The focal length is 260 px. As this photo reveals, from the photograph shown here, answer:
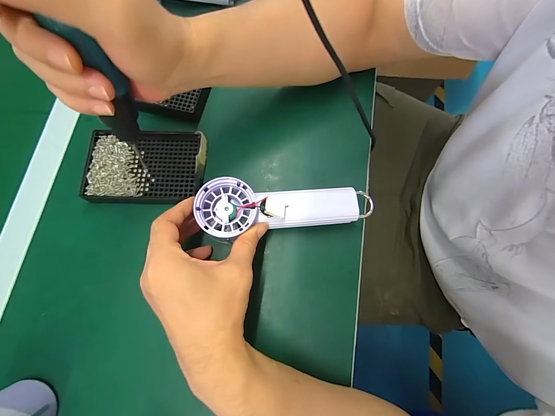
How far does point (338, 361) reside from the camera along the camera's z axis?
277mm

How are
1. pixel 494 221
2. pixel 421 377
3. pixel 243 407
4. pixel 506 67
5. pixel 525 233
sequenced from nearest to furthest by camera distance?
pixel 243 407, pixel 506 67, pixel 525 233, pixel 494 221, pixel 421 377

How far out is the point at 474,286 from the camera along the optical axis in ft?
0.99

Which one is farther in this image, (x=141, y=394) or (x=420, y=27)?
(x=141, y=394)

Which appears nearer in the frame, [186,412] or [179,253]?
[179,253]

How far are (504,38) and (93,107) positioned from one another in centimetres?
33.1

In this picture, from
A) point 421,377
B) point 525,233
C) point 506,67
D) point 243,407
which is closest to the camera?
point 243,407

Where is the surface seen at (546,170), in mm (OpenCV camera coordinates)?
(236, -33, 229)

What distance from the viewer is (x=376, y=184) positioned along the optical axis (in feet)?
1.57

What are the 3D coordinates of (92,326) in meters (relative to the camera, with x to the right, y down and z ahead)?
(-0.212, 0.135, 0.299)

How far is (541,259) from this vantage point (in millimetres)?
239

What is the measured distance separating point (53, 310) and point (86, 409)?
0.369 feet

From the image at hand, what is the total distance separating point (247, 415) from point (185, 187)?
0.23 m

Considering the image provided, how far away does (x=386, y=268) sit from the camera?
0.45 m

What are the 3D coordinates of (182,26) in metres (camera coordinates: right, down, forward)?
(-0.070, -0.133, 0.192)

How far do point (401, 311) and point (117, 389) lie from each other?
0.41 meters

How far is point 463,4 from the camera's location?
21.8 cm

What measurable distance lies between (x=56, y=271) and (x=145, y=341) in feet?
0.43

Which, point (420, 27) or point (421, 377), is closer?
point (420, 27)

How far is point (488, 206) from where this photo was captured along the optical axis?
29.9cm

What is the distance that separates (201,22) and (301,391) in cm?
30.7

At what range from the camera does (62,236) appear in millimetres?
308

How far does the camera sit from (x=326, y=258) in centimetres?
30.8
